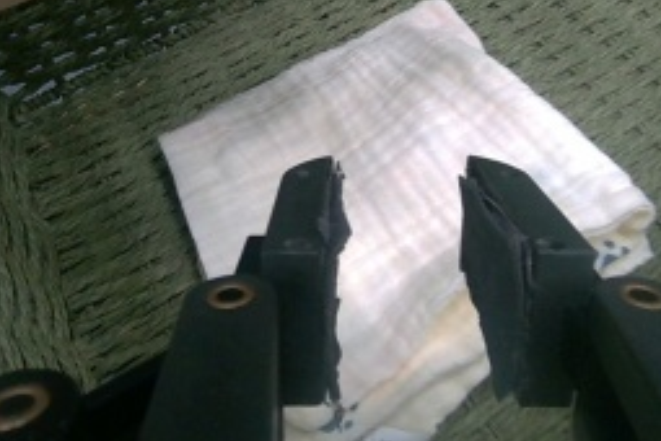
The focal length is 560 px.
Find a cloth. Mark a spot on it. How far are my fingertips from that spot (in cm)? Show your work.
Where the fingertips would meet: at (395, 214), depth ≈ 11.2 cm
Cloth: at (400, 172), depth ≈ 19.9 cm
Ahead = object depth - fingertip depth = 19.9 - 11.2 = 8.7 cm
Right of the fingertips ≈ 0.9 cm
Down from the fingertips ≈ -0.8 cm
Straight-line distance = √(ahead² + right² + down²) = √(8.7² + 0.9² + (-0.8)²) = 8.8 cm
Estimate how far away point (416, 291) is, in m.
0.181
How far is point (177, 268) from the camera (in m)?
0.219
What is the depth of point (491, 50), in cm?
26.0
